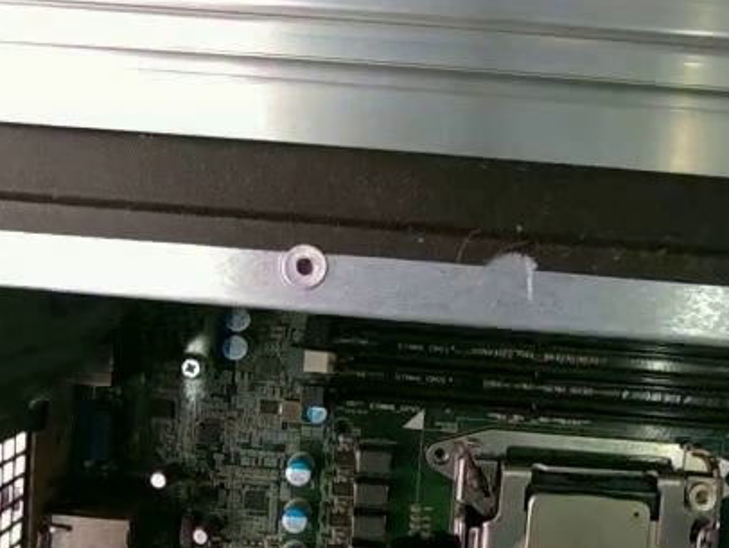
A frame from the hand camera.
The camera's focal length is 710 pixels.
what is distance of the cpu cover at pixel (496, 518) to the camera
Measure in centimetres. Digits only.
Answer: 22.2
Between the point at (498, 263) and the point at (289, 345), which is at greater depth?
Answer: point at (289, 345)
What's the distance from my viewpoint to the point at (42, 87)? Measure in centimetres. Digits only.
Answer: 25.8
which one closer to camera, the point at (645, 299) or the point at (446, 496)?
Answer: point at (645, 299)
